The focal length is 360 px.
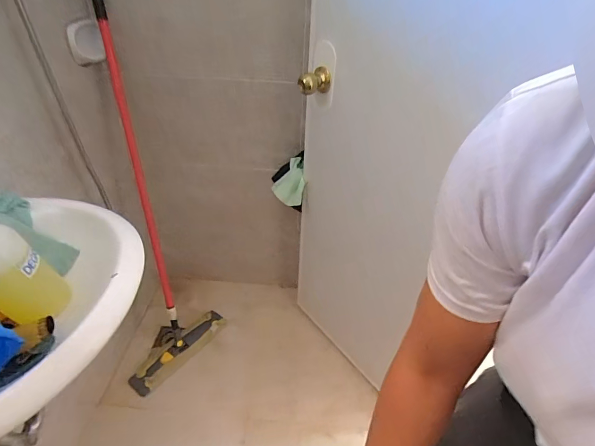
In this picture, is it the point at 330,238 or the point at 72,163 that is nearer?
the point at 72,163

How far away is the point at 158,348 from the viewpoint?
129.1cm

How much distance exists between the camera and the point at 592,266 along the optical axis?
190 millimetres

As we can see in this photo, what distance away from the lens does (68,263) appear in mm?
669

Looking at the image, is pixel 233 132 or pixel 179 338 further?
pixel 179 338

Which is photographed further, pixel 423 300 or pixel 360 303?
pixel 360 303

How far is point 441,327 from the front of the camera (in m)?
0.375

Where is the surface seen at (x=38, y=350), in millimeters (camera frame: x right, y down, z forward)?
(-397, 196, 550)

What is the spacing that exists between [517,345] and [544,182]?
127mm

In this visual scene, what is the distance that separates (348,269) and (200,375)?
0.659 metres

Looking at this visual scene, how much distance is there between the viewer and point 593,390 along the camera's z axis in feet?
0.642

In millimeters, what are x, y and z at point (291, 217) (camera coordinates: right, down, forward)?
(-25, -23, 1420)

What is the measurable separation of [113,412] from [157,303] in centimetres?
41.3

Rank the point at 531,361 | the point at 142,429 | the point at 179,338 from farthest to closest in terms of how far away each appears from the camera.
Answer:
1. the point at 179,338
2. the point at 142,429
3. the point at 531,361

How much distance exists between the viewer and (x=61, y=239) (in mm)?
680

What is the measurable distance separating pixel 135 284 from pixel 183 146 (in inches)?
27.90

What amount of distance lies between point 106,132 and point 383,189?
949 millimetres

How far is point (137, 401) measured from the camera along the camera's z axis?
3.828ft

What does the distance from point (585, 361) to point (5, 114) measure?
0.980 metres

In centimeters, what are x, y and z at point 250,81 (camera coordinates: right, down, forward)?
(-13.1, -39.6, 100.8)

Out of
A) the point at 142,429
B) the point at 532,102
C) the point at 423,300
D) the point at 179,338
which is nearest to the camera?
the point at 532,102

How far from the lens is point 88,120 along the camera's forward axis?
112.4 cm

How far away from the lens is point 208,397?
1179mm
